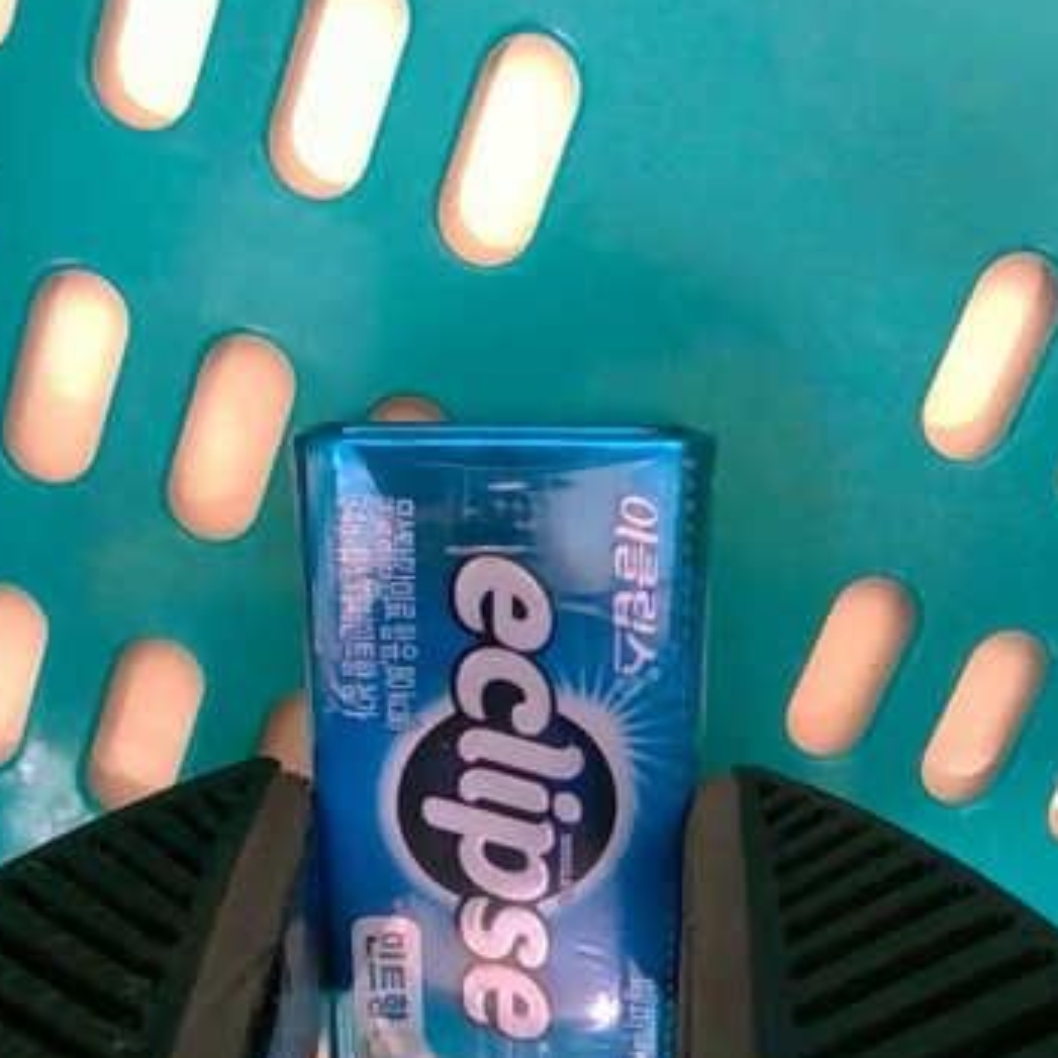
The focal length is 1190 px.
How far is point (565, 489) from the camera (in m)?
0.11
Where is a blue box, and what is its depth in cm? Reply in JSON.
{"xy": [507, 577], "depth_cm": 11.2}
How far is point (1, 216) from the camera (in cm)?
12.0
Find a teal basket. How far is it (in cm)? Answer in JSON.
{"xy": [798, 174], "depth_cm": 12.3}
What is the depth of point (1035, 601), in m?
0.14
